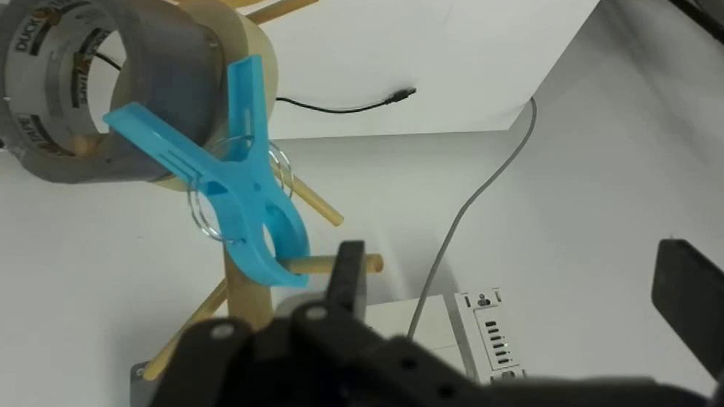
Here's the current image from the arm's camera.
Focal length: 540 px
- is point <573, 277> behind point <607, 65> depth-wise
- no
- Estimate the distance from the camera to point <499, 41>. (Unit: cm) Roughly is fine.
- By my estimate, point <499, 41> is 64 centimeters from the camera.
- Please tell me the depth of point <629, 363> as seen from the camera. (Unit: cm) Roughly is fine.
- The distance from the camera to point <629, 363> is 74 centimeters.
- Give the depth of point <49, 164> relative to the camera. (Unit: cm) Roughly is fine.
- In this image, the depth of point <49, 164> is roughly 27 centimeters.
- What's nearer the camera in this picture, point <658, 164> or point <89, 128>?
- In the comparison between point <658, 164> and point <89, 128>, the closer to the camera is point <89, 128>.
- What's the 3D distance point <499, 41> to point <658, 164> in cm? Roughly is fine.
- Between point <499, 41> and point <658, 164>, the distance is 50 centimeters.
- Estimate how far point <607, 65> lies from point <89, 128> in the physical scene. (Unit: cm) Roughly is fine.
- The segment joining point <89, 128> and point <607, 65> has a length of 103 centimeters.
